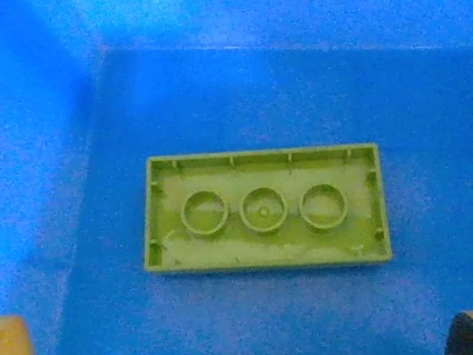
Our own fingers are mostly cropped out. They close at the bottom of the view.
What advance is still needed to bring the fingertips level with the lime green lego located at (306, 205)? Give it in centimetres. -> 6.0 centimetres
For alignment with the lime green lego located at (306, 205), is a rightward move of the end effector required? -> yes
